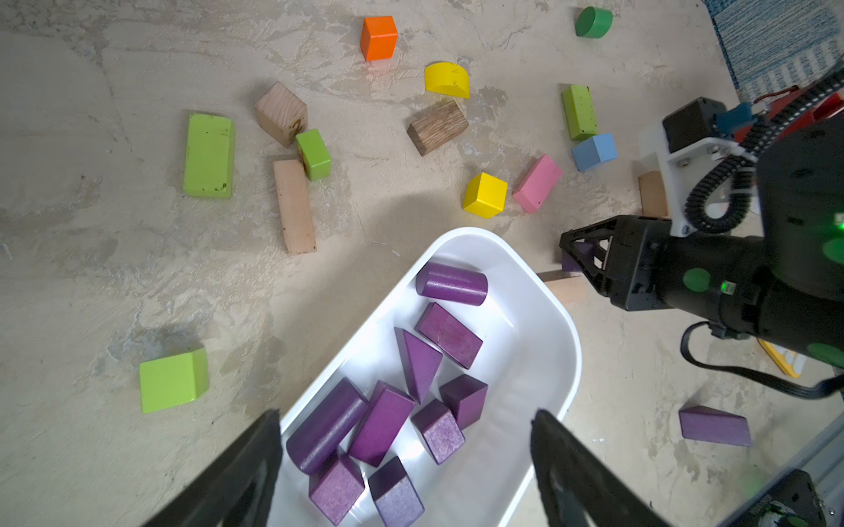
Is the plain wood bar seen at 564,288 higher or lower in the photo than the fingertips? Higher
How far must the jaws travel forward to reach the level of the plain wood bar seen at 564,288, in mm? 197 mm
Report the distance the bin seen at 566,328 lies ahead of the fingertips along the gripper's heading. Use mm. 131 mm
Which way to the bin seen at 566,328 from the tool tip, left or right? Right
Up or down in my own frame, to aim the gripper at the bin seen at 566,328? Down
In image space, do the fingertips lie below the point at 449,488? No
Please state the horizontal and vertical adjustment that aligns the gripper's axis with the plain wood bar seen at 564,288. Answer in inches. Right 6.4 in, down 3.1 in
